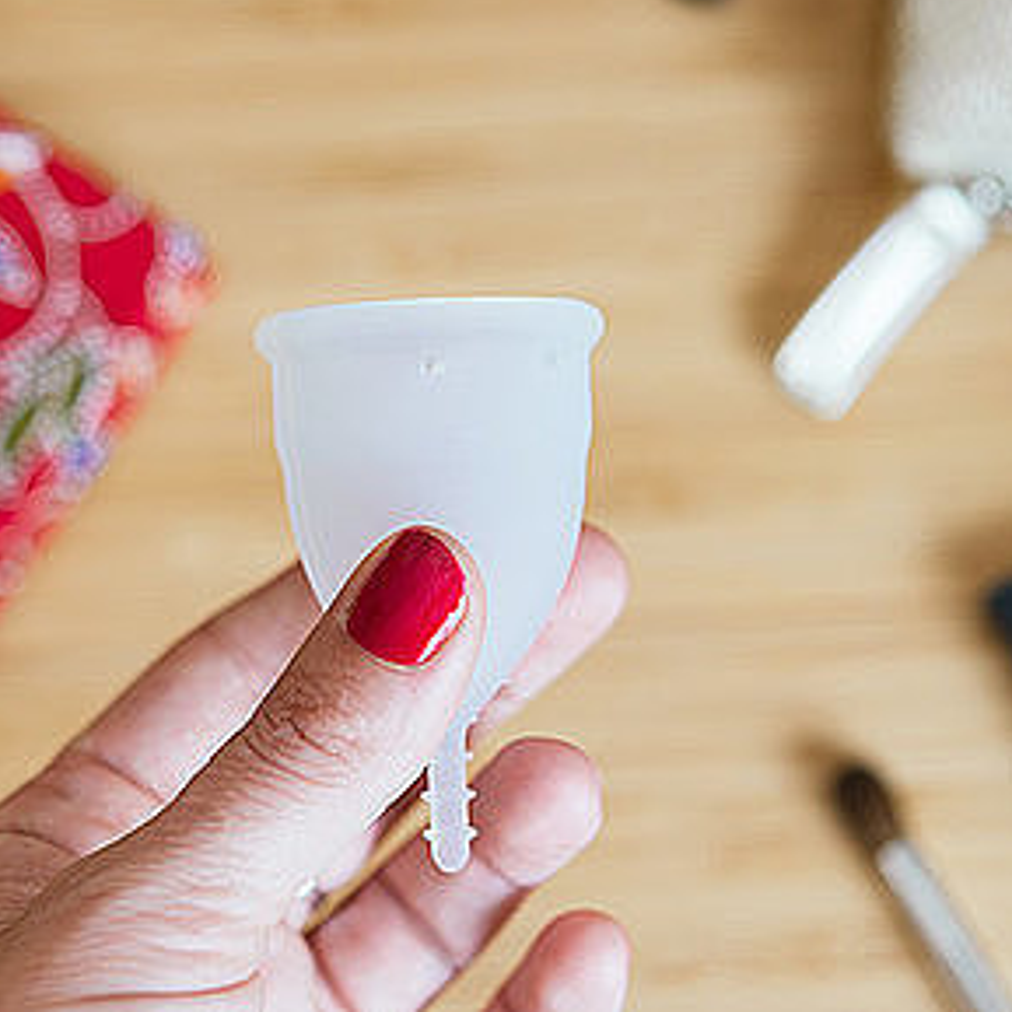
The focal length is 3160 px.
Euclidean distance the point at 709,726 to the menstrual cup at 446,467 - 12.0 cm
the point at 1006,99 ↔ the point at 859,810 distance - 11.2 cm
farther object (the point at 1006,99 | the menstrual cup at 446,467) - The point at 1006,99
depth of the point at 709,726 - 49.6 cm
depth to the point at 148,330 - 50.3 cm
